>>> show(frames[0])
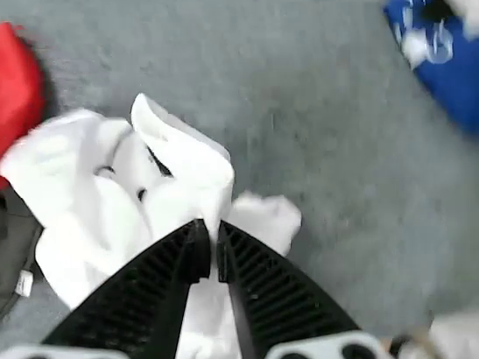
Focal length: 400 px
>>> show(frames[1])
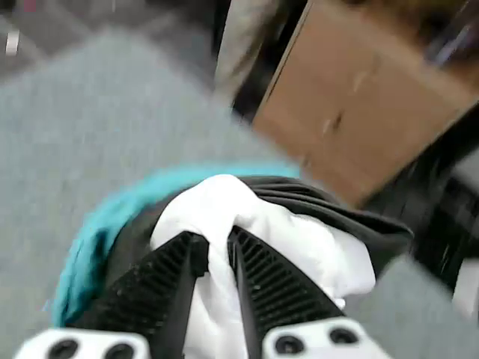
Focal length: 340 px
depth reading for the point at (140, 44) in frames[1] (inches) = 25
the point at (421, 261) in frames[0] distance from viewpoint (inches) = 13
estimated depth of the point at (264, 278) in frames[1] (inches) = 4
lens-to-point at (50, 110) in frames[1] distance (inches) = 20
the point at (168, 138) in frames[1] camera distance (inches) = 20
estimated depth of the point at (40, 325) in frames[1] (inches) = 13
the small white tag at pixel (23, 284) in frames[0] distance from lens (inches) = 11
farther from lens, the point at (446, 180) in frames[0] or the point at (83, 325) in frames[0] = point at (446, 180) in frames[0]
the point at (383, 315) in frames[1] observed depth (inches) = 15
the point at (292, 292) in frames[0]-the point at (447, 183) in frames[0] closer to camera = point at (292, 292) in frames[0]
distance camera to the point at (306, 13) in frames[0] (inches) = 14
